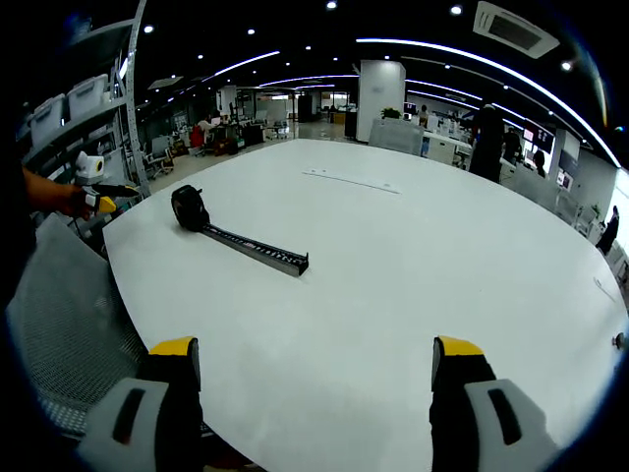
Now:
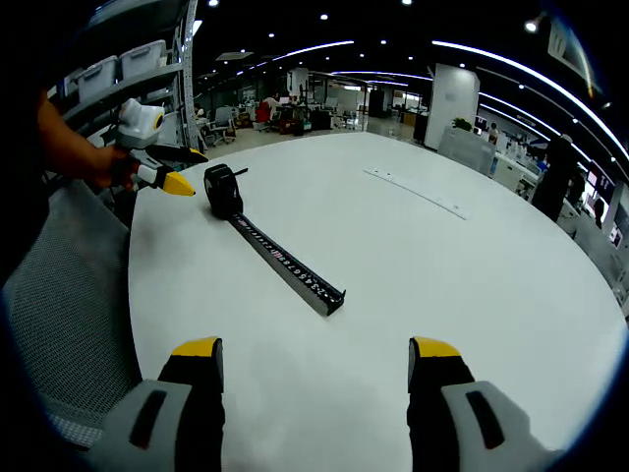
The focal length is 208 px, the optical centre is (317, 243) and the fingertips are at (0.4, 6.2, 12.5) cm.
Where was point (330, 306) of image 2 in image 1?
[300, 268]
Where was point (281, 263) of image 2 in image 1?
[254, 249]
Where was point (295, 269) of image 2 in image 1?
[266, 251]
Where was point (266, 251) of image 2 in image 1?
[240, 245]
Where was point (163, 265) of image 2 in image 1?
[152, 276]
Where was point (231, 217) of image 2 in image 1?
[202, 228]
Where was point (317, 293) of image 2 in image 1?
[288, 262]
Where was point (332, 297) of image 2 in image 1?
[299, 260]
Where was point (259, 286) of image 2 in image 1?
[242, 271]
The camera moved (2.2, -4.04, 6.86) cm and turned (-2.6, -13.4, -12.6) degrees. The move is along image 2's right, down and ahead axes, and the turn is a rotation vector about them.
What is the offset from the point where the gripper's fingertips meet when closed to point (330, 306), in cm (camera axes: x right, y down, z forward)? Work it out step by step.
Match in image 1: (300, 268)
Lens distortion: small
Corrected for the turn = (300, 268) rotated by (2.6, 13.4, 12.6) degrees = (344, 260)
Shift in y = 260 − 306 = -46 px
Pixels from centre = 260 − 243 = 17 px
Depth = (focal length × move down − pixels from centre × move ahead) / shift = (208 × (-4.04) − 17 × 6.86) / (-46) = (-840.32 − 116.62) / (-46) = -956.94 / (-46) = 20.8 cm
Right of the camera ≈ 1.4 cm
Down from the camera ≈ 6.5 cm
Offset = (right, down, depth) − fingertips = (1.4, 6.5, 20.8) − (0.4, 6.2, 12.5) = (1.0, 0.3, 8.3) cm
Between the fingers? no
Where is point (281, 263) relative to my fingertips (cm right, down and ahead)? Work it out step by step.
Match in image 1: (254, 249)
Lens distortion: small
Corrected for the turn = (254, 249) rotated by (2.6, 13.4, 12.6) degrees = (305, 231)
Shift in y = 231 − 263 = -32 px
Pixels from centre = 231 − 243 = -12 px
Depth = (focal length × move down − pixels from centre × move ahead) / shift = (208 × (-4.04) − (-12) × 6.86) / (-32) = (-840.32 − (-82.32)) / (-32) = -758 / (-32) = 23.7 cm
Right of the camera = (x − centre x) × depth / focal length = (281 − 317) × 23.7 / 208 = -4.1 cm
Down from the camera = (y − centre y) × depth / focal length = (263 − 243) × 23.7 / 208 = 2.3 cm
Offset = (right, down, depth) − fingertips = (-4.1, 2.3, 23.7) − (0.4, 6.2, 12.5) = (-4.5, -3.9, 11.2) cm
Between the fingers? no
